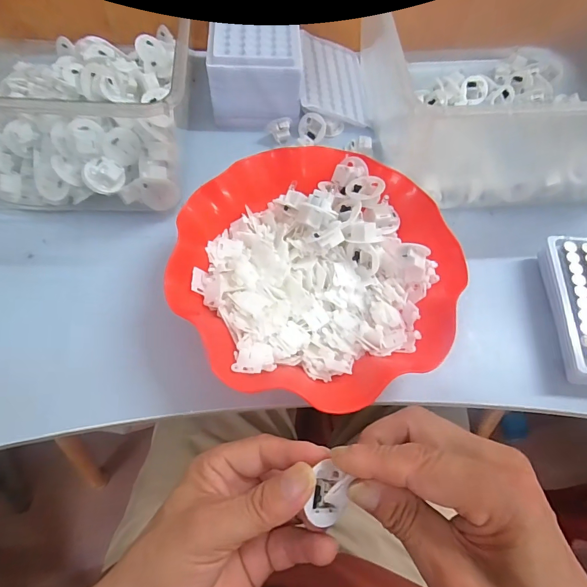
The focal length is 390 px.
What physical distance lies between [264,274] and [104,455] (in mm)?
772

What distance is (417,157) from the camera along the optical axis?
425 mm

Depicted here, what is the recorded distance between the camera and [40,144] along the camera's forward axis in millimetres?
364

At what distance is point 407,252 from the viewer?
12.32 inches

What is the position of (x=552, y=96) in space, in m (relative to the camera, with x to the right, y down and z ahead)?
(0.310, -0.236, 0.468)

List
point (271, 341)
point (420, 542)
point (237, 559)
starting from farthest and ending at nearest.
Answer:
point (271, 341)
point (237, 559)
point (420, 542)

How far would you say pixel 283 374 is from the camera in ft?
0.920

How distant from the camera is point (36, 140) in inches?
14.32

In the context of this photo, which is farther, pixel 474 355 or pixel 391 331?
pixel 474 355

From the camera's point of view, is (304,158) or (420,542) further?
(304,158)

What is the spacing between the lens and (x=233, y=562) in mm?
227

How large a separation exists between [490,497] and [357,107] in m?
0.428

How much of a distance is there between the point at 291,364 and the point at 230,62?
0.306 m

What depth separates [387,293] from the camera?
32.4 cm

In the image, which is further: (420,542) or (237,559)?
(237,559)

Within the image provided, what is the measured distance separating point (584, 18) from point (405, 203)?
35.2 centimetres

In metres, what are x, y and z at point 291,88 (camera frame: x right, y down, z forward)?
(-0.002, -0.217, 0.415)

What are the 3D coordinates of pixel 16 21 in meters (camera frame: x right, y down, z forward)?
(-0.344, -0.338, 0.485)

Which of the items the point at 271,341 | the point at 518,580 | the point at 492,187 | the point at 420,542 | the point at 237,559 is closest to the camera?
the point at 518,580

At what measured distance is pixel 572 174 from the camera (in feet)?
1.239

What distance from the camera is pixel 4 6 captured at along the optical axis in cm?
47.4

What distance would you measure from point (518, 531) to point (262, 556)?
0.470 feet

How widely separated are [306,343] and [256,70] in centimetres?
28.5
